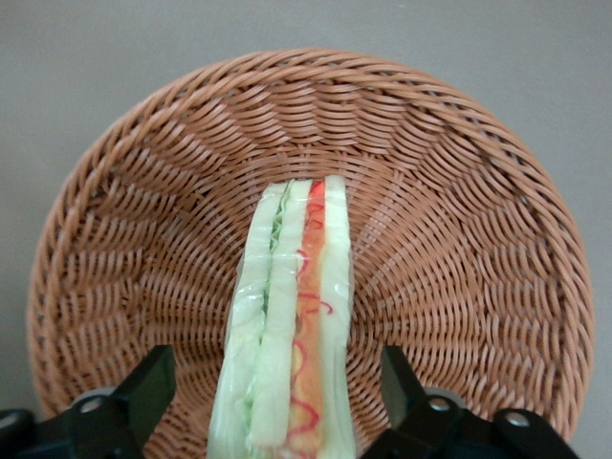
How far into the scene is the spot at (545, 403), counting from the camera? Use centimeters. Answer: ~19.8 cm.
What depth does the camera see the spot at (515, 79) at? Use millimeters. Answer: ~224 mm.
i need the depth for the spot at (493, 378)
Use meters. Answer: ~0.223 m.
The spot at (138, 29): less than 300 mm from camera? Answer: Yes.
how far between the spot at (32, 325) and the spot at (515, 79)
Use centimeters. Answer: ~30.8 cm.
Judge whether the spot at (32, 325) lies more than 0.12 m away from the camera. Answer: Yes.
